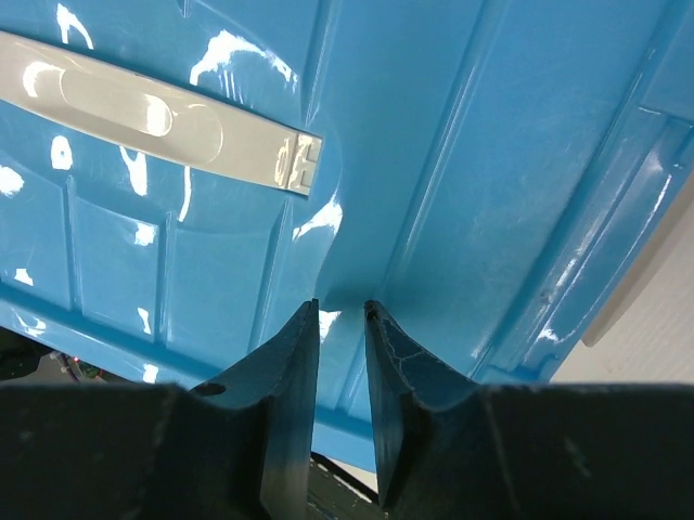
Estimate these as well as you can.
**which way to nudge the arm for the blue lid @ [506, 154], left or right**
Hmm, right.

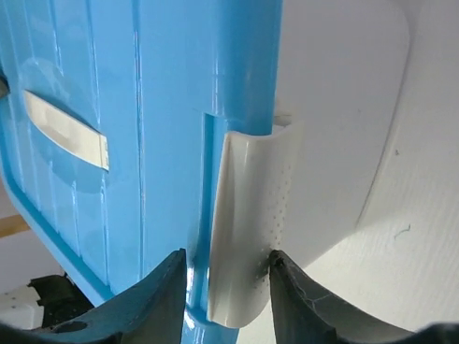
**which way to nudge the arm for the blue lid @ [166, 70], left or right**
Hmm, left.

